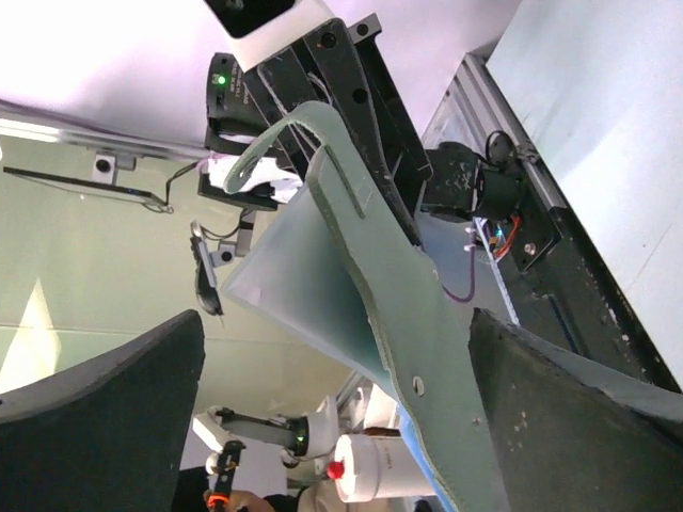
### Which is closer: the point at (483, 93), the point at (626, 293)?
The point at (626, 293)

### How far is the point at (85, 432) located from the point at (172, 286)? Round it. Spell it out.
One hundred forty-five centimetres

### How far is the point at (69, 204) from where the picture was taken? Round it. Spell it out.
One hundred twelve centimetres

